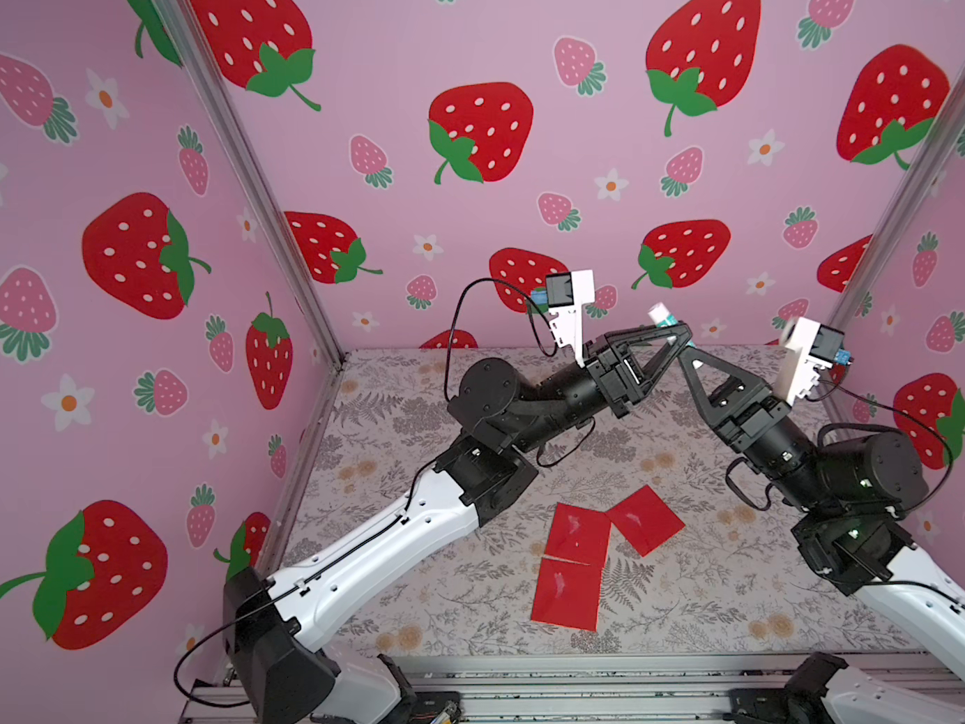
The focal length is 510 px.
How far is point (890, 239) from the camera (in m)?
1.002
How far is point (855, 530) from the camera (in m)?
0.464
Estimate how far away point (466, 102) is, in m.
0.852
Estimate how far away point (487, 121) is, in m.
0.876
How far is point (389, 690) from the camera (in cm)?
62.7
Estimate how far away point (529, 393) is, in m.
0.460
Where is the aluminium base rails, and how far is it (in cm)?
(539, 723), 76.4 cm
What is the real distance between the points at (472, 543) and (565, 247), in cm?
62.0
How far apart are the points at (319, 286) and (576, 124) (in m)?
0.639
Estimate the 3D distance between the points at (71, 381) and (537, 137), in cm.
75.2
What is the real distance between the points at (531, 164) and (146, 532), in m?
0.838
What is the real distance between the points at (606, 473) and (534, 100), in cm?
68.8
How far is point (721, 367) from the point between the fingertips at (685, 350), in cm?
4.0
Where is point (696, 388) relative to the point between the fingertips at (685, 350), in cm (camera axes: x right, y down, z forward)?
0.8, 3.8, -1.2
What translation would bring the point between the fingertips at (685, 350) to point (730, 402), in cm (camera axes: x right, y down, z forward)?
3.9, 5.2, -1.6
